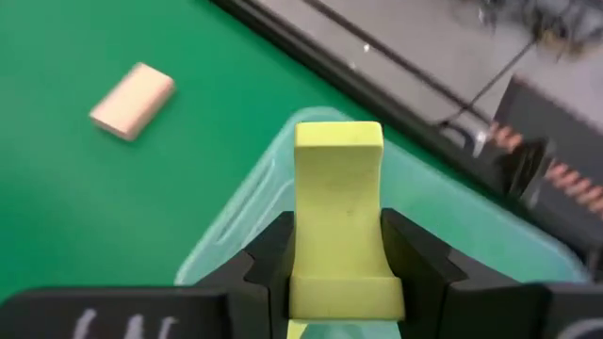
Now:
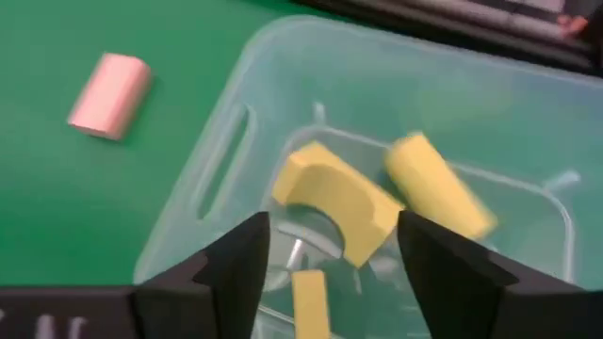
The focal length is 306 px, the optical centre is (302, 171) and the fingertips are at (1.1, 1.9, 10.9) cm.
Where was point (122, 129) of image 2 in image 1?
[138, 132]
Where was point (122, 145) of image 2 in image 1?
[133, 145]
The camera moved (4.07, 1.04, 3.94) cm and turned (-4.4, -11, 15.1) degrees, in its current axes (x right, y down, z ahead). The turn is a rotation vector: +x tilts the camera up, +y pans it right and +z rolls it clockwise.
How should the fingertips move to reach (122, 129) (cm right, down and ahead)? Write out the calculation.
In image 1: (138, 132)
Lens distortion: small
With the camera's turn undone = (138, 132) rotated by (4.4, 11, -15.1) degrees = (199, 146)
Parallax in x = 199 - 122 = 77 px
Pixels from centre = 199 - 302 = -103 px
Depth = (focal length × move right - pixels from centre × move ahead) / parallax = (306 × 4.07 - (-103) × 3.94) / 77 = (1245.42 - (-405.82)) / 77 = 1651.24 / 77 = 21.4 cm
Right of the camera = (x - centre x) × depth / focal length = (122 - 302) × 21.4 / 306 = -12.6 cm
Down from the camera = (y - centre y) × depth / focal length = (129 - 171) × 21.4 / 306 = -2.9 cm
From the fingertips = (right, down, depth) - fingertips = (-12.6, -2.9, 21.4) - (1.1, 1.9, 10.9) = (-13.7, -4.8, 10.5) cm
Between the fingers? no
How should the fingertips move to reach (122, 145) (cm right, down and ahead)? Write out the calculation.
In image 1: (133, 145)
Lens distortion: small
With the camera's turn undone = (133, 145) rotated by (4.4, 11, -15.1) degrees = (198, 159)
Parallax in x = 198 - 122 = 76 px
Pixels from centre = 198 - 302 = -104 px
Depth = (focal length × move right - pixels from centre × move ahead) / parallax = (306 × 4.07 - (-104) × 3.94) / 76 = (1245.42 - (-409.76)) / 76 = 1655.18 / 76 = 21.8 cm
Right of the camera = (x - centre x) × depth / focal length = (122 - 302) × 21.8 / 306 = -12.8 cm
Down from the camera = (y - centre y) × depth / focal length = (145 - 171) × 21.8 / 306 = -1.9 cm
From the fingertips = (right, down, depth) - fingertips = (-12.8, -1.9, 21.8) - (1.1, 1.9, 10.9) = (-13.9, -3.8, 10.9) cm
Between the fingers? no
